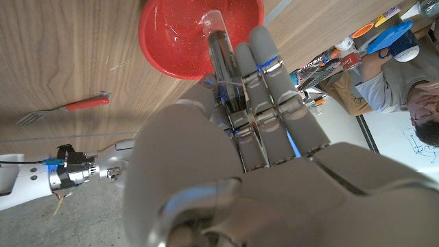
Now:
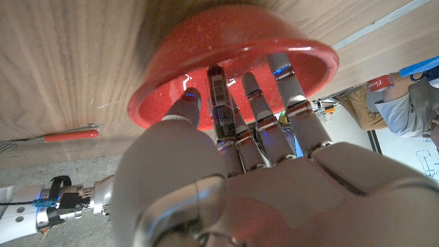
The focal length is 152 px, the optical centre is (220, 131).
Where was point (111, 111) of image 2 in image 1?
[120, 75]
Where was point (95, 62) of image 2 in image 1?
[113, 16]
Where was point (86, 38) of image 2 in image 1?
out of view
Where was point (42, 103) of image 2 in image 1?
[72, 61]
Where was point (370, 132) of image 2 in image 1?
[358, 116]
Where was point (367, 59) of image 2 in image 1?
[313, 21]
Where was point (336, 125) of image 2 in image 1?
[327, 116]
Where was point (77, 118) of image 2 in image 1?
[94, 82]
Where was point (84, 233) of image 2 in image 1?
[93, 219]
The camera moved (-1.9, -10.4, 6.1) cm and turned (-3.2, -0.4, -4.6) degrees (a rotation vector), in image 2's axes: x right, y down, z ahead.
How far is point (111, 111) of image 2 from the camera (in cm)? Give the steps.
Match in image 1: (120, 75)
Lens distortion: small, but non-square pixels can throw off triangulation
Depth ≈ 22.9 cm
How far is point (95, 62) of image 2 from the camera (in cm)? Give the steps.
Match in image 1: (113, 16)
Lens distortion: small, but non-square pixels can throw off triangulation
Depth ≈ 12.7 cm
